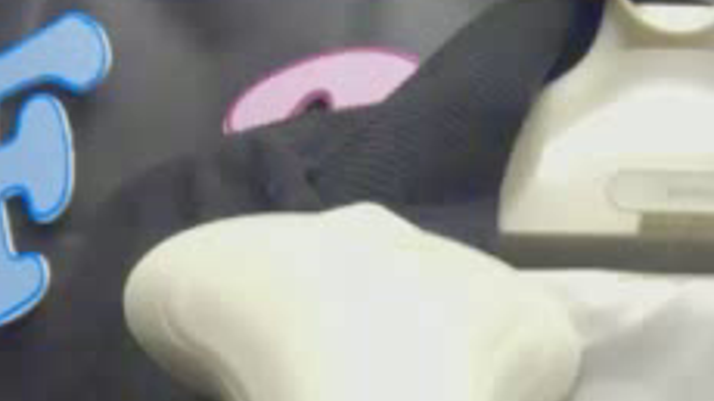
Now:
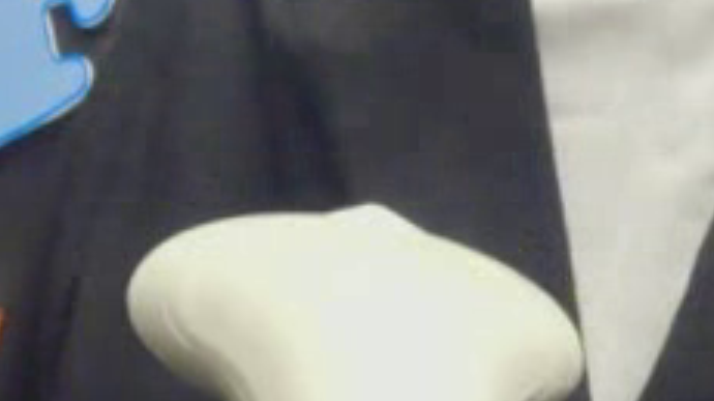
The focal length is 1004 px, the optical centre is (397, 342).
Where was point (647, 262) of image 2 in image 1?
out of view
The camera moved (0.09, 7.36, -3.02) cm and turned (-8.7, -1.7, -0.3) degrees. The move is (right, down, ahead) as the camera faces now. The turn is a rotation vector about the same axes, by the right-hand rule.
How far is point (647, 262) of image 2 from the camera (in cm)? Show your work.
Same point in image 1: out of view, so can't triangulate
Depth by eye ≈ 25.8 cm
